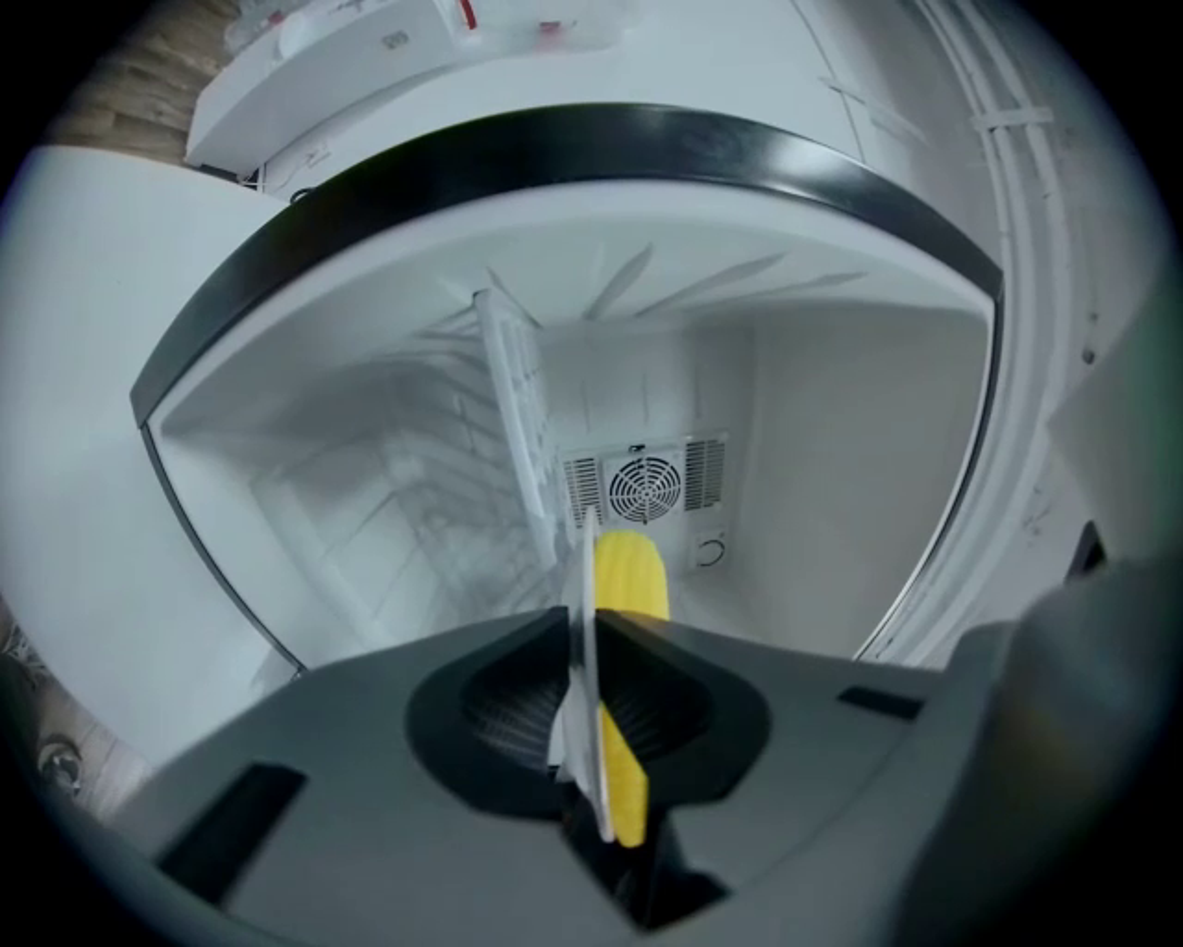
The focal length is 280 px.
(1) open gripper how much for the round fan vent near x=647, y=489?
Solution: Roughly 84 mm
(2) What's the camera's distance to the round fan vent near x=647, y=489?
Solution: Roughly 309 mm
